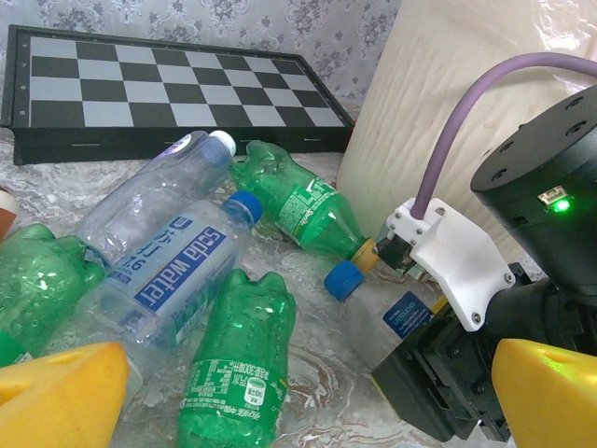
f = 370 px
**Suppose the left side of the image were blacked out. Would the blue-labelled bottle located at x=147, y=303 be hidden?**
Yes.

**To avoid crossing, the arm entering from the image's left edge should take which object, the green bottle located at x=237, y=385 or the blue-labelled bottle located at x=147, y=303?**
The blue-labelled bottle.

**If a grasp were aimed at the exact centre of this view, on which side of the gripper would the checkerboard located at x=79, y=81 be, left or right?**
Left.

